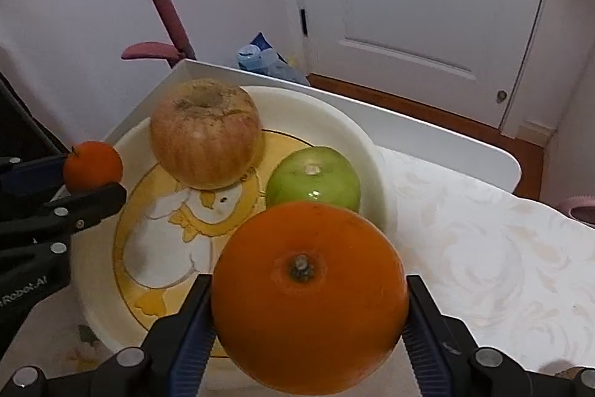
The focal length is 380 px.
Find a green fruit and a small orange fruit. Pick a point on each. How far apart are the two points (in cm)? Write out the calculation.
Green fruit: at (313, 172), depth ≈ 19.1 cm
Small orange fruit: at (92, 164), depth ≈ 18.2 cm
Difference across the image ≈ 12.1 cm
Depth difference = 19.1 - 18.2 = 0.9 cm
Straight-line distance = √(difference across the image² + depth difference²) = √(12.1² + 0.9²) = 12.1 cm
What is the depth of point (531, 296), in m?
0.188
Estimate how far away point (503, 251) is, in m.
0.206
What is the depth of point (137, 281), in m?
0.212
